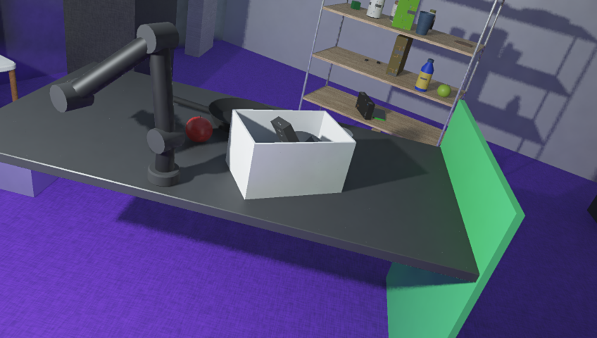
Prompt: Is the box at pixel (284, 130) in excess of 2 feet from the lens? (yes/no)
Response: Yes.

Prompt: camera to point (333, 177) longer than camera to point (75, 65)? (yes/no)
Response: No.

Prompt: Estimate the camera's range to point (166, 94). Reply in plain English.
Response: Along the camera's viewing axis, point (166, 94) is 3.5 feet out.

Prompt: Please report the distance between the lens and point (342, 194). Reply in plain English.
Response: The range from the camera to point (342, 194) is 4.3 feet.

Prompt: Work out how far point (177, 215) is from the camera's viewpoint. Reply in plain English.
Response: From where the picture was taken, point (177, 215) is about 7.3 feet away.

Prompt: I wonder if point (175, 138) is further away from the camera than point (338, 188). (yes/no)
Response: No.

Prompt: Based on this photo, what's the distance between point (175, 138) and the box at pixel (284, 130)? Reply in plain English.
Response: As the crow flies, point (175, 138) to the box at pixel (284, 130) is 0.9 feet.

